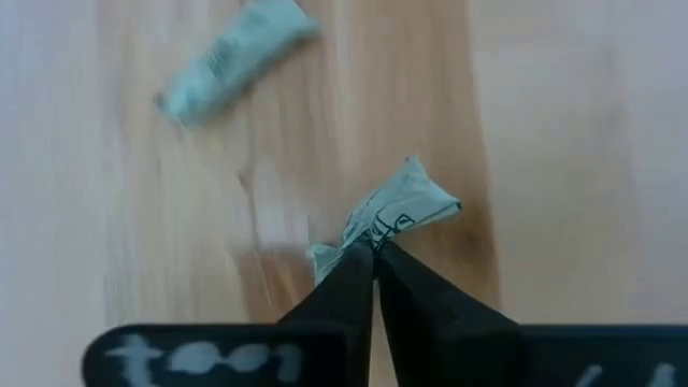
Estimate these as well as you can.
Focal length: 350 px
How distant is pixel (213, 289) from pixel (288, 29)? Answer in cm.
Answer: 9.0
Looking at this photo, what's the depth of pixel (597, 69)? Answer in cm.
Answer: 10.9
From this vantage point, how far off is pixel (544, 157)? Answer in cm.
Answer: 10.8
What distance separates pixel (338, 54) from the camera? Answer in cm.
Answer: 11.7
Depth of pixel (428, 188) from the viewer? Answer in cm.
Answer: 10.8
